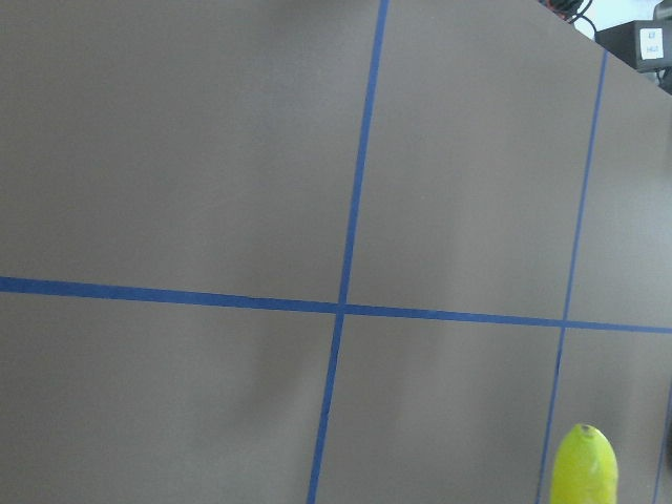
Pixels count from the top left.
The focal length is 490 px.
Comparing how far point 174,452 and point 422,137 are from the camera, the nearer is point 174,452.
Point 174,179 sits three hundred eighty-three millimetres from the camera.
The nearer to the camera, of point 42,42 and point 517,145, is point 42,42.
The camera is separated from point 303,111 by four hundred forty-six millimetres.
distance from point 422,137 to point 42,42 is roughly three hundred fifty-nine millimetres
